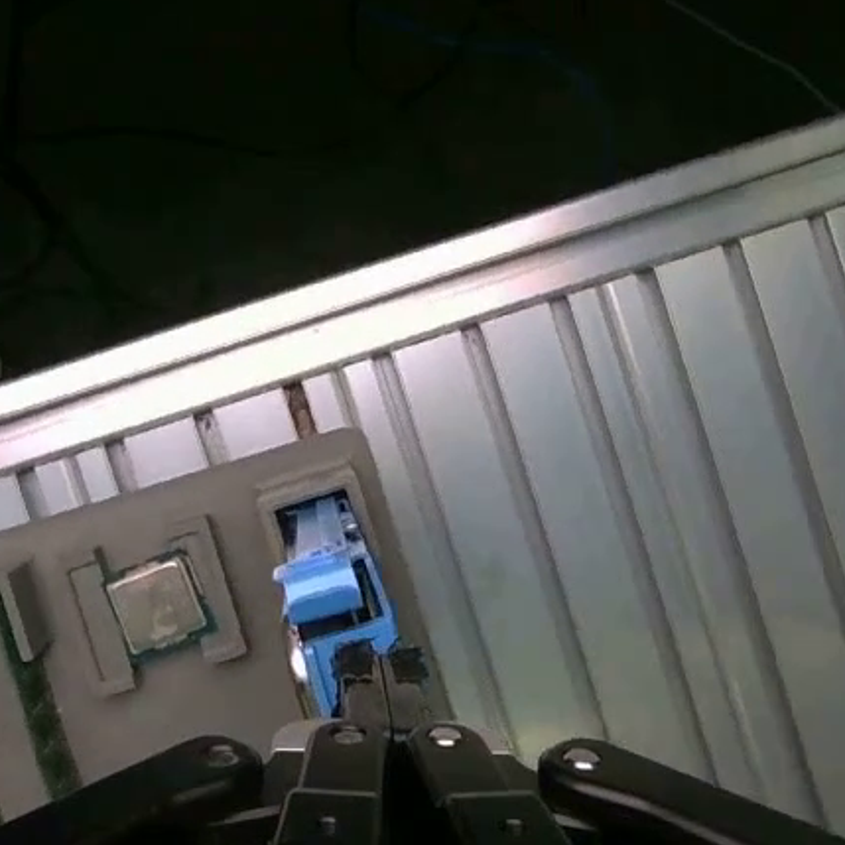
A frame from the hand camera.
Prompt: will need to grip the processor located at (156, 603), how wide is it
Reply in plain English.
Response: Roughly 3.4 centimetres.

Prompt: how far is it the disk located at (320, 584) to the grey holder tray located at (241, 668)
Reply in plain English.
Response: My estimate is 17.1 centimetres.

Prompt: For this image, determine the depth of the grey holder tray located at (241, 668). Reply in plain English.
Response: That's 32.4 centimetres.

